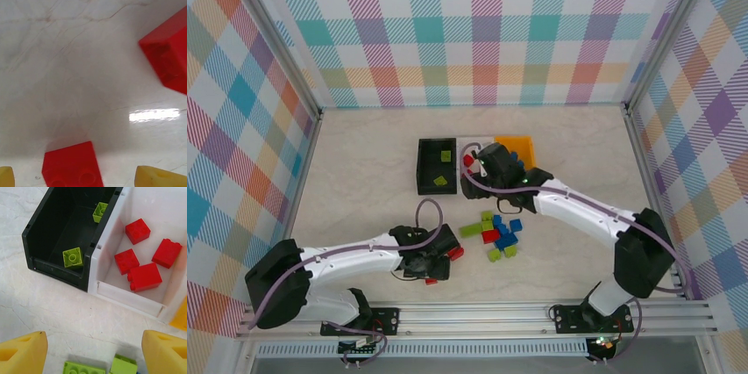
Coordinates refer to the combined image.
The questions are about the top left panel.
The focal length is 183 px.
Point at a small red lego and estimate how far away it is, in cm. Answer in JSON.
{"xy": [73, 178], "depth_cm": 10.1}
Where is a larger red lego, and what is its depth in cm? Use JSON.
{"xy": [184, 55], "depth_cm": 7.5}
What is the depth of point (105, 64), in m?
0.102
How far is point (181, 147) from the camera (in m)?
0.120
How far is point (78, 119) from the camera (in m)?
0.111
